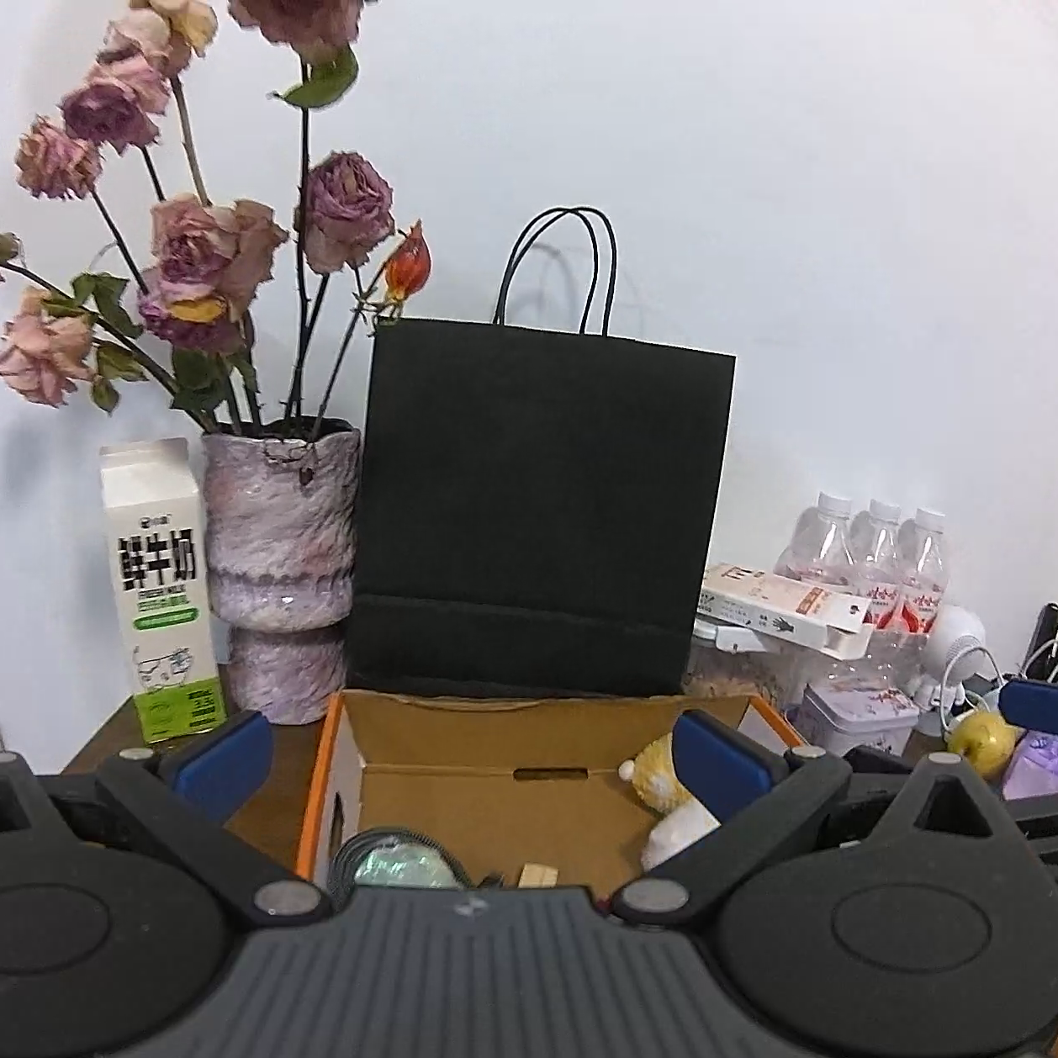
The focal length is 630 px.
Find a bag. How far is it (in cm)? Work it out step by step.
Location: (539, 476)
Opposite edges: (365, 435), (719, 474)
Size in the image = sqrt((719 - 365)^2 + (474 - 435)^2) = 356 px
True size ≈ 24.7 cm
Distance = focal length * true size / size in the image = 630 * 24.7 / 356 = 43.7 cm
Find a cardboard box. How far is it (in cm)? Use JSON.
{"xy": [510, 784], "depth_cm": 44.9}
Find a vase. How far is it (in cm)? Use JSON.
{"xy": [277, 499], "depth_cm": 42.4}
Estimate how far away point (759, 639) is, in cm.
44.7
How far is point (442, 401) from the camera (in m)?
0.418
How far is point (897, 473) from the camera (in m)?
0.511
